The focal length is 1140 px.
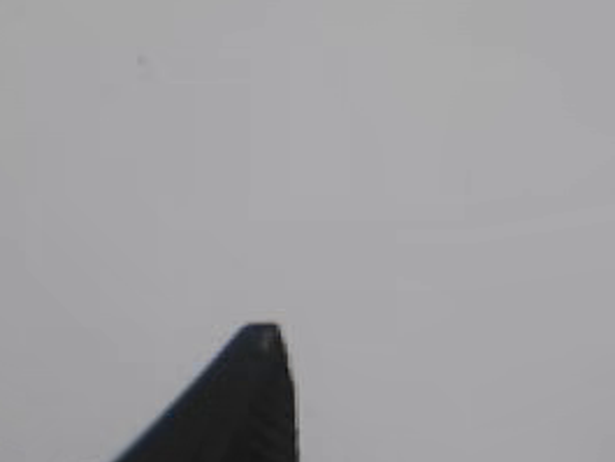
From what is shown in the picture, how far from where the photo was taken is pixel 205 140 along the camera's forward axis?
43.1 cm

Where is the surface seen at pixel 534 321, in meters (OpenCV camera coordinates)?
(0.073, 0.029, 0.364)

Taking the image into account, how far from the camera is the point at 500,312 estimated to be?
0.37 metres

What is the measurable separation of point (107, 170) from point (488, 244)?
14.5 centimetres

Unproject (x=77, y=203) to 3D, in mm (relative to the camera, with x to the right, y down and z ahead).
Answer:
(-81, -11, 429)

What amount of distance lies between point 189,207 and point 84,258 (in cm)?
3.9

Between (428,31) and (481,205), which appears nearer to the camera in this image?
(481,205)

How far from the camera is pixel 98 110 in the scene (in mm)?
451

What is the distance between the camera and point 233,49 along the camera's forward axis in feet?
1.49

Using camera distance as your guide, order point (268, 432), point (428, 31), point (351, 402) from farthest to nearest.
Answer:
point (428, 31)
point (351, 402)
point (268, 432)

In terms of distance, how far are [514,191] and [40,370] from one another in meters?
0.17

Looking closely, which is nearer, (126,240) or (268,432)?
(268,432)

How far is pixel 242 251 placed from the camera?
40.2cm

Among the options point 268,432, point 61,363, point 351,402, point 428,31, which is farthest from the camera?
point 428,31

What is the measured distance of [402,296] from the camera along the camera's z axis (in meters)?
0.38

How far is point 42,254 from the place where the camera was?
0.42 m

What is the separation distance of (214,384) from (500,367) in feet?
0.86

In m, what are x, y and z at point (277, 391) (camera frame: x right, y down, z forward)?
(-0.003, 0.015, 0.110)

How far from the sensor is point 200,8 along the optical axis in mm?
469

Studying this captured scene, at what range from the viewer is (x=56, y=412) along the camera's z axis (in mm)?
386

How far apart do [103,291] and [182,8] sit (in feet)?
0.42

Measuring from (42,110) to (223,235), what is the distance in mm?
100

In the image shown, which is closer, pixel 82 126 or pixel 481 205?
pixel 481 205
